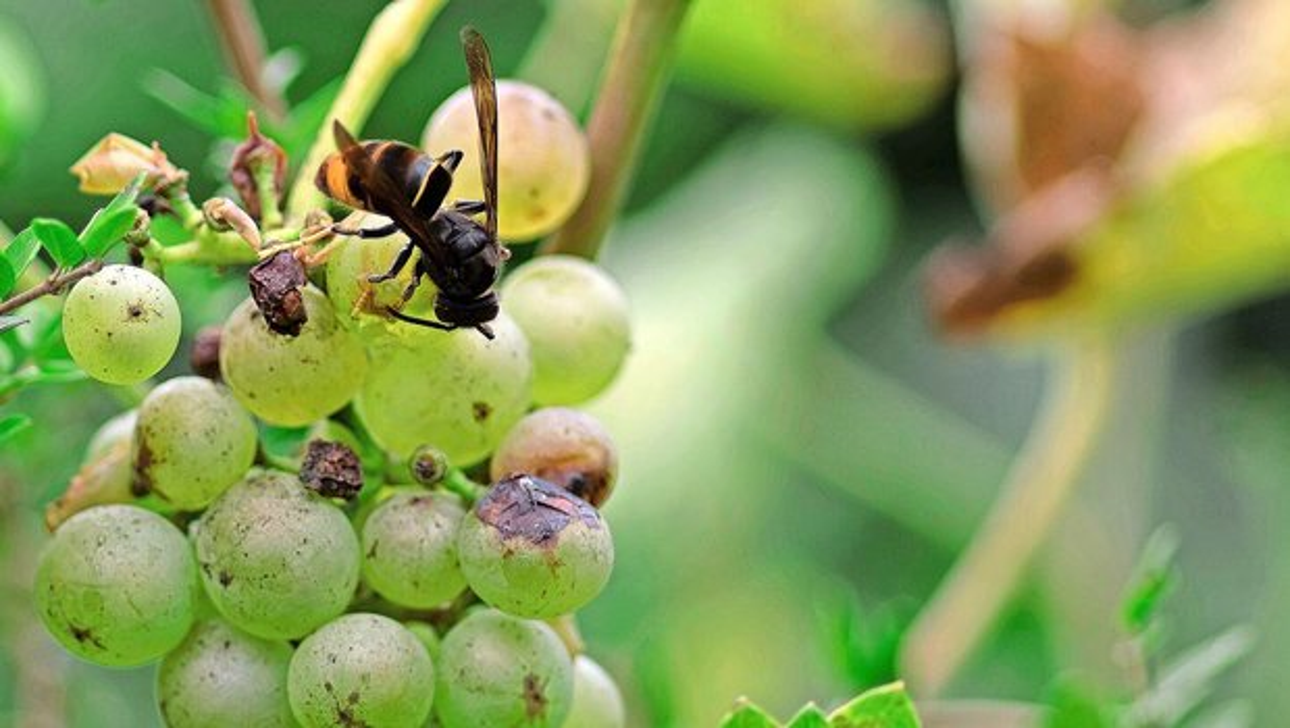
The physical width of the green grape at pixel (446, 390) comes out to 1.5 cm.
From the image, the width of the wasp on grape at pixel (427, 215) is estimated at 1.3 cm.
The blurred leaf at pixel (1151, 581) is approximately 0.4 cm in width.
